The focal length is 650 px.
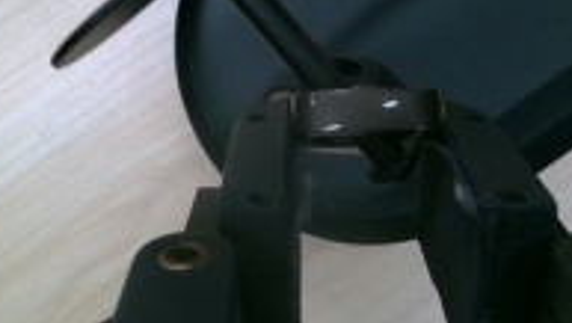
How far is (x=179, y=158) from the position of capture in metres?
0.273

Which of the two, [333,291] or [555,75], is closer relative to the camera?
[555,75]

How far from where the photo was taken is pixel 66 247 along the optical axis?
281 millimetres

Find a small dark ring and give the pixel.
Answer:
(354, 114)

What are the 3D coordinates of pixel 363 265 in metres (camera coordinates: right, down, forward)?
(0.034, 0.045, 0.285)

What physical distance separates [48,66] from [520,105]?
19.6 cm

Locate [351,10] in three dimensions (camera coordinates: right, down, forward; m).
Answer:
(0.027, -0.062, 0.258)

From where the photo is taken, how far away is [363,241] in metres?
0.258

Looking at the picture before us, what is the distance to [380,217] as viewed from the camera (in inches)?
10.69

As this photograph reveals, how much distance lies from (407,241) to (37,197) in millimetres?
155

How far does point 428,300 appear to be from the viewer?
0.949ft

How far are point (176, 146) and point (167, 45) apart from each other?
4.2 centimetres

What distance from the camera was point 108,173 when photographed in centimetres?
27.3

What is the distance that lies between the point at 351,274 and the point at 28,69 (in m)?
0.161

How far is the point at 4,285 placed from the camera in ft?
0.932

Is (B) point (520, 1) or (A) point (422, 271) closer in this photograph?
(B) point (520, 1)

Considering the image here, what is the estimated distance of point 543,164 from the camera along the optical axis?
0.264 m
